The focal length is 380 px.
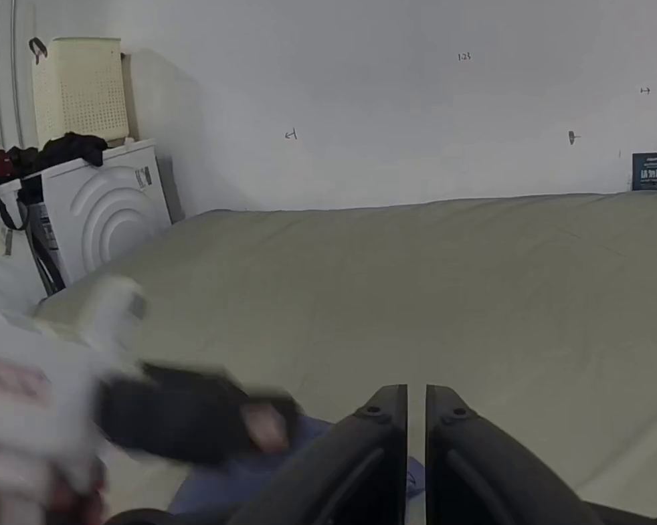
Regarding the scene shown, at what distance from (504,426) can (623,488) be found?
0.142 meters

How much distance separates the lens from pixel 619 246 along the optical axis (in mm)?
613

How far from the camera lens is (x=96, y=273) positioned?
3.436 ft

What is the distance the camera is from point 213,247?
1.084 metres

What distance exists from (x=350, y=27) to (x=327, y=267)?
83.8 centimetres

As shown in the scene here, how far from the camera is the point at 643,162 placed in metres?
0.909

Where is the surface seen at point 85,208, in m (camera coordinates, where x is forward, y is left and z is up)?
(1.159, 0.847, 0.156)

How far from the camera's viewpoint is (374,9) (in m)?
1.055

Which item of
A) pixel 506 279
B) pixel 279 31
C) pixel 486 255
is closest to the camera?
pixel 506 279

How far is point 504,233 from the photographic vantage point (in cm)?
80.9

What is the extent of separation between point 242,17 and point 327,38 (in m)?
0.371

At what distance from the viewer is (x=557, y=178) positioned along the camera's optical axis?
1.051m

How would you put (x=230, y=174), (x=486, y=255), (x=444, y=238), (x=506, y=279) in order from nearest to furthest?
(x=506, y=279), (x=486, y=255), (x=444, y=238), (x=230, y=174)

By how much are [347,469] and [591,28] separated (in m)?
1.324

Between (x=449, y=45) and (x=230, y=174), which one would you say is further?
(x=230, y=174)

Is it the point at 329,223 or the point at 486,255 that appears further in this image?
the point at 329,223

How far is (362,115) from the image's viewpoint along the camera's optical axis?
3.985 feet

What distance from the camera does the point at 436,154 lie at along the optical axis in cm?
117.2

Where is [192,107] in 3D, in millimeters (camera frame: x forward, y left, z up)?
(1458, 594, 618)

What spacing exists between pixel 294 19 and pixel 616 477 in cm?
145.3

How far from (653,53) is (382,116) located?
951mm

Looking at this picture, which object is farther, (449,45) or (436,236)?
(449,45)

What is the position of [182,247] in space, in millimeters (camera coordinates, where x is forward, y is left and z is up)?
(1128, 448, 39)
